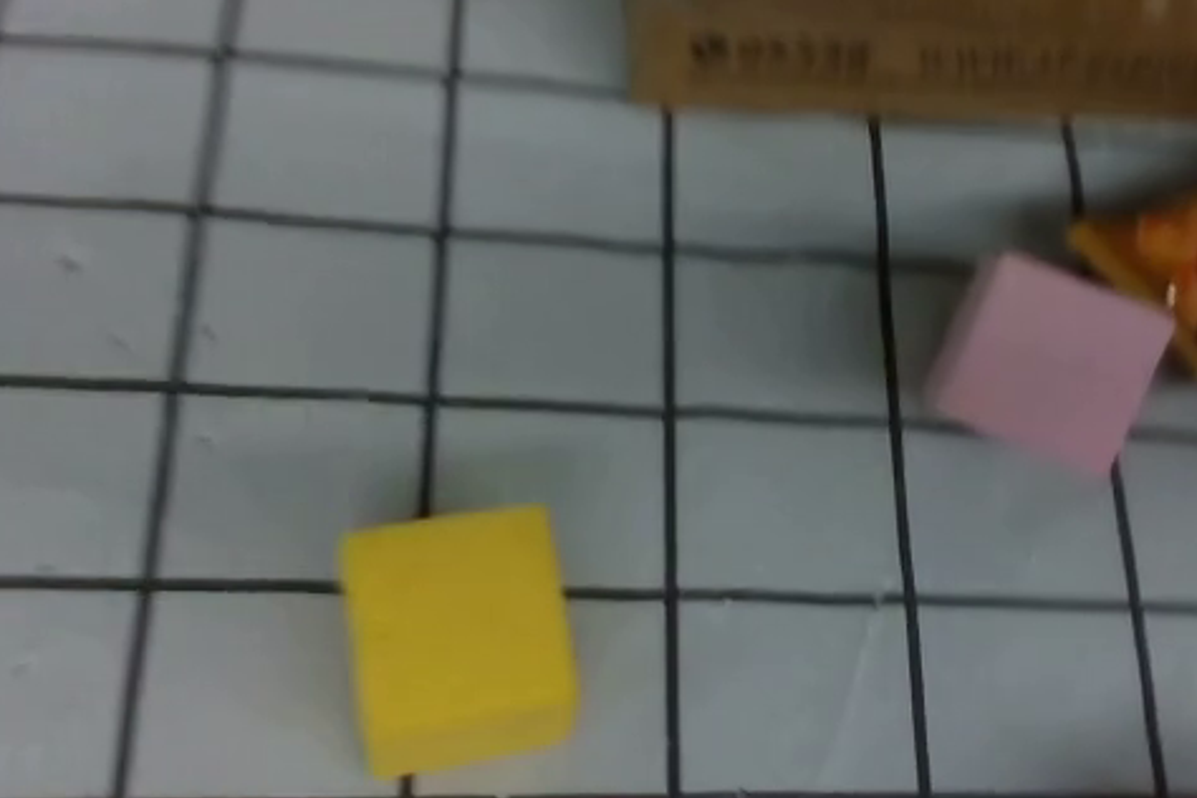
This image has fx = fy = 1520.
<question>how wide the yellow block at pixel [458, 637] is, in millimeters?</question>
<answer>37 mm</answer>
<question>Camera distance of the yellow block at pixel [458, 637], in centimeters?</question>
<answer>26.3 cm</answer>
